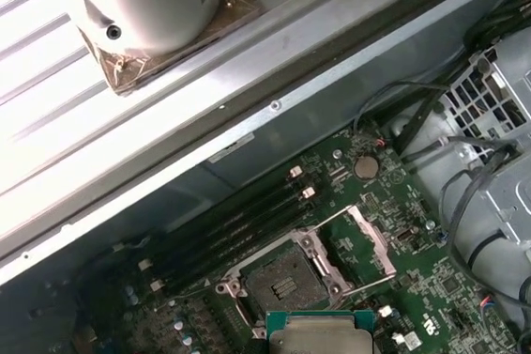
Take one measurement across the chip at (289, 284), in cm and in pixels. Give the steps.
Actual span ≈ 5.5 cm
Edges: (258, 304), (314, 270)
Apparent span = sqrt((314 - 258)^2 + (304 - 270)^2) = 66 px
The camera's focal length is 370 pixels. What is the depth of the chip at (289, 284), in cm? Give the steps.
Distance from the camera = focal length * actual span / apparent span = 370 * 5.5 / 66 = 30.8 cm
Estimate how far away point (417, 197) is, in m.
0.32
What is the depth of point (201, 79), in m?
0.35
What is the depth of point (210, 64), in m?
0.35
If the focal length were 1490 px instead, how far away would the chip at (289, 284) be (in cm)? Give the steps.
Distance from the camera = focal length * actual span / apparent span = 1490 * 5.5 / 66 = 124.2 cm
